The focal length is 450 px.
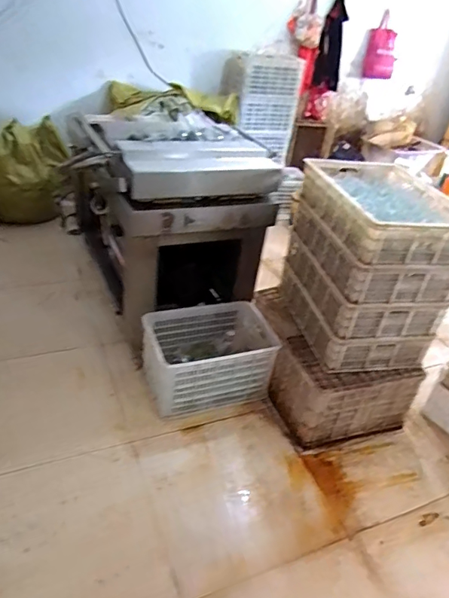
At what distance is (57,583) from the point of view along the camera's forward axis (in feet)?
4.289

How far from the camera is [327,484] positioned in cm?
166.4

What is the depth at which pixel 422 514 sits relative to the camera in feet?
5.286

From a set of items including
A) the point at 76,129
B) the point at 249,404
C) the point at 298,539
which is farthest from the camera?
the point at 76,129

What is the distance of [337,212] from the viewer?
167.8cm

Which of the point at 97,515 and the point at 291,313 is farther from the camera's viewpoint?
the point at 291,313

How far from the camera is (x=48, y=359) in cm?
196.4

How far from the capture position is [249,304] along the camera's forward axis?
2.028 meters

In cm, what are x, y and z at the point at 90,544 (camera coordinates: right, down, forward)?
(-41.6, 76.1, 140.4)

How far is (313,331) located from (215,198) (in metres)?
0.679

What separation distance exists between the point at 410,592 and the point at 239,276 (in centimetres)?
131.1

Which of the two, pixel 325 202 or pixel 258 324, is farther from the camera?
pixel 258 324

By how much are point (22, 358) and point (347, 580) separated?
149.5 cm

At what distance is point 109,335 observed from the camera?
6.811 ft

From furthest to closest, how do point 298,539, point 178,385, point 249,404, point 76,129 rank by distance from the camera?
point 76,129 → point 249,404 → point 178,385 → point 298,539

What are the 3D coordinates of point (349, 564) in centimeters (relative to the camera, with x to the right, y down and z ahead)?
(39.3, 83.6, 143.0)

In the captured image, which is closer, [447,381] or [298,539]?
[298,539]

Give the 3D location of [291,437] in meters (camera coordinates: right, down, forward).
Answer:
(0.273, 0.570, 1.862)

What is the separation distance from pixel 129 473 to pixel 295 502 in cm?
59.2

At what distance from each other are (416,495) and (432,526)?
0.396 ft

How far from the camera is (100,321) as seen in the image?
7.005ft

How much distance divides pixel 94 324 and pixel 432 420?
157.5 cm

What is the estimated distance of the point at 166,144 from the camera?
1.730 meters
